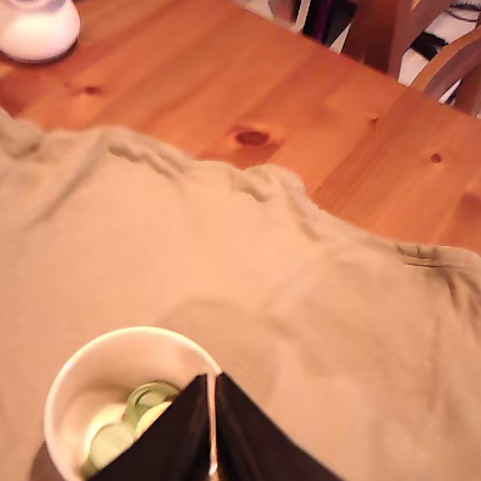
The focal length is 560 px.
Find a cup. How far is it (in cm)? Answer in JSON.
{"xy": [124, 359], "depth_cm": 28.0}
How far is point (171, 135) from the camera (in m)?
0.455
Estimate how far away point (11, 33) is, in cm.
46.9
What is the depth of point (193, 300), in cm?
36.5
